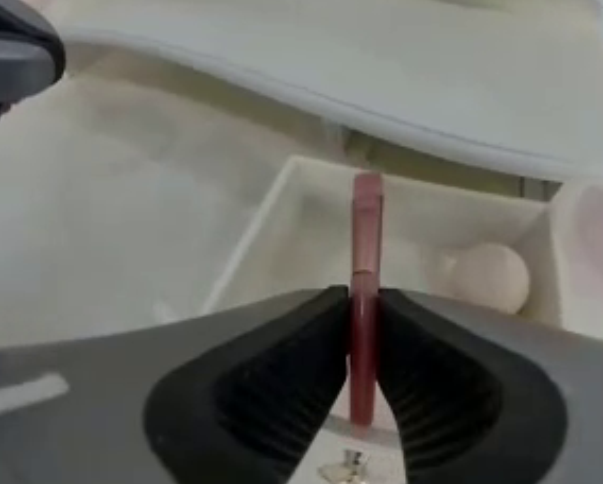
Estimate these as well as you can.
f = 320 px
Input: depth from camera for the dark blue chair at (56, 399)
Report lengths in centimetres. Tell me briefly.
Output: I can't spot any dark blue chair.
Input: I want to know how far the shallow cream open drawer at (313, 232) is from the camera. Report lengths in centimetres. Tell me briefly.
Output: 20.4 cm.
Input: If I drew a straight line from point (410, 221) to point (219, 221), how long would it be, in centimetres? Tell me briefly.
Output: Best guess: 13.1 cm.
